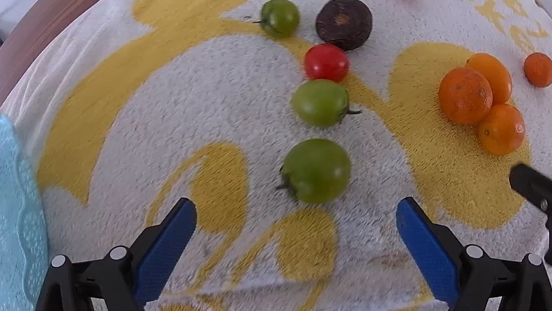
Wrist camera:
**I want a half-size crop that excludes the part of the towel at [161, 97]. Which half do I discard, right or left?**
left

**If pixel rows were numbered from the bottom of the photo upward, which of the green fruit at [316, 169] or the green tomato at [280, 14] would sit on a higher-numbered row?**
the green tomato

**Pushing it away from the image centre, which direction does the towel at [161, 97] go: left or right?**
left

